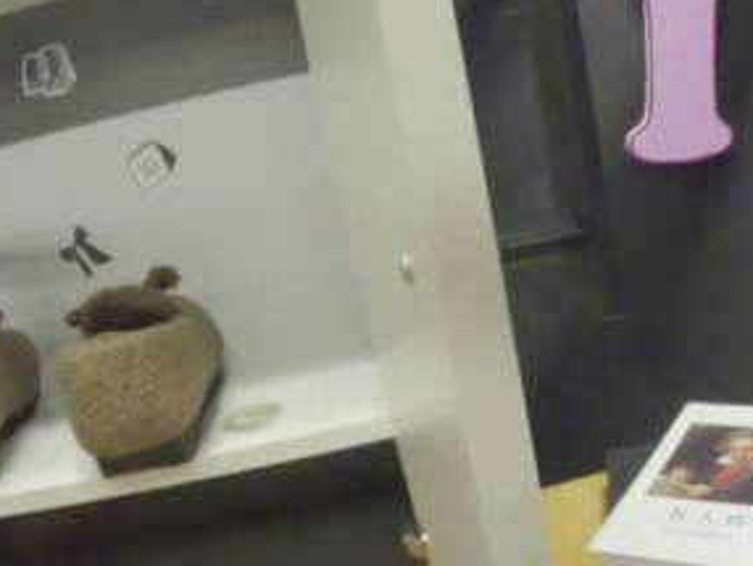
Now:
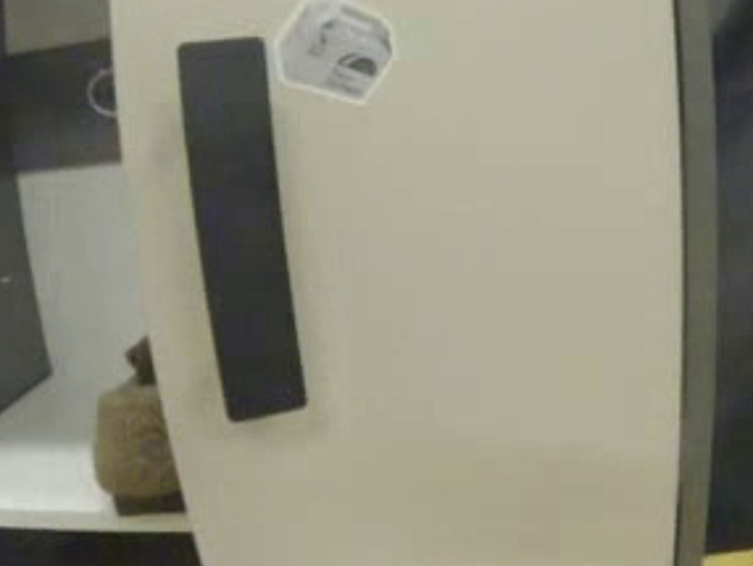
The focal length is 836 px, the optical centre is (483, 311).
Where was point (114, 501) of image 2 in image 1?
out of view
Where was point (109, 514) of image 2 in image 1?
out of view
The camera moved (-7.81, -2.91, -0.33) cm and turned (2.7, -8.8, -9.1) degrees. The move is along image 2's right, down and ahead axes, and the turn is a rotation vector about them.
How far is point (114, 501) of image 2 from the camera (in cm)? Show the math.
In image 1: out of view, so can't triangulate
Depth by eye ≈ 44.1 cm
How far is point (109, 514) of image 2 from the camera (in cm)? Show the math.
In image 1: out of view, so can't triangulate
Depth by eye ≈ 43.8 cm
